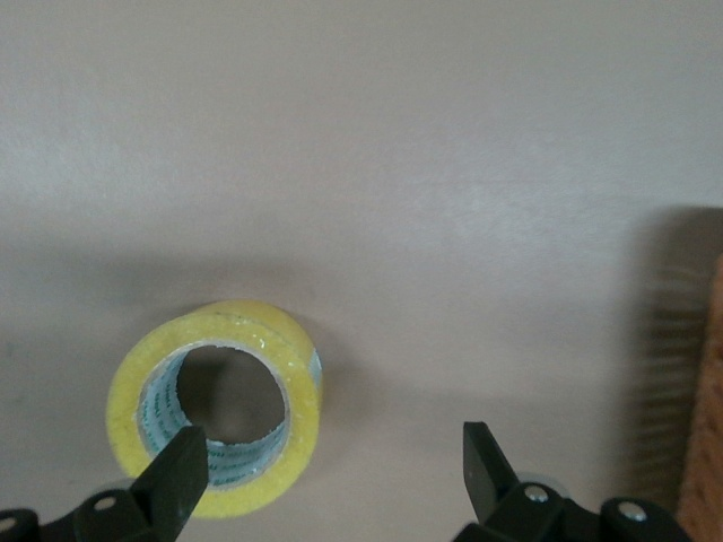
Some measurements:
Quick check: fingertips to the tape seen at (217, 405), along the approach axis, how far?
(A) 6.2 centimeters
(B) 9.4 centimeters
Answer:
B
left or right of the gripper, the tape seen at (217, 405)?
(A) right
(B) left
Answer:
B
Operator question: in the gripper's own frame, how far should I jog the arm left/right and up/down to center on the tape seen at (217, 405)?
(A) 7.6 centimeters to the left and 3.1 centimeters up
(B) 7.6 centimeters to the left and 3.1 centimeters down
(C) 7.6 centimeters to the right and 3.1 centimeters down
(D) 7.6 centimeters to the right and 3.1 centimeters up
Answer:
B
